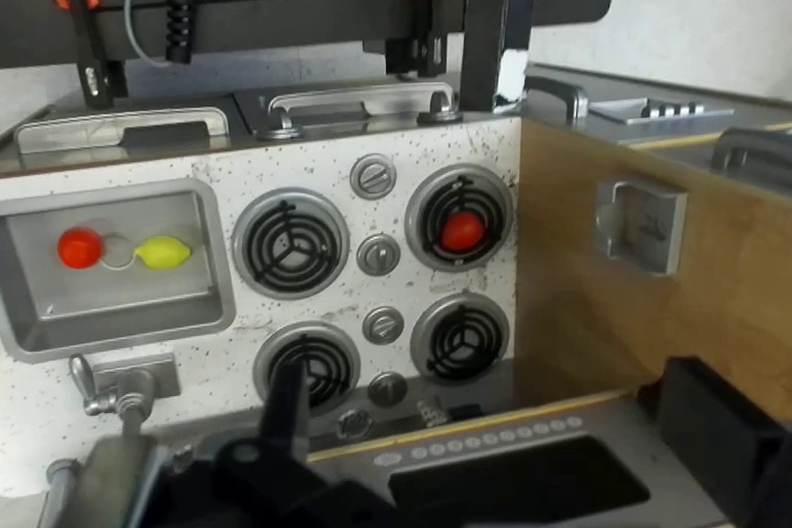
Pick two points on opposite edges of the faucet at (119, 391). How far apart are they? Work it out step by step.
Actual size ≈ 9.9 cm
Endpoints: (68, 362), (150, 409)
Size in the image = √((150 - 68)² + (409 - 362)²) = 95 px
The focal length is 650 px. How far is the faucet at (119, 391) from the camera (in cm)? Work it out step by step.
Depth = focal length · actual size / size in the image = 650 · 9.9 / 95 = 67.7 cm
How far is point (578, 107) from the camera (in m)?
0.721
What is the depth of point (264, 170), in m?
0.696
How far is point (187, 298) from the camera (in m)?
0.791
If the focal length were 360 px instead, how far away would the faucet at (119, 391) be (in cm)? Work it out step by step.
Depth = focal length · actual size / size in the image = 360 · 9.9 / 95 = 37.5 cm
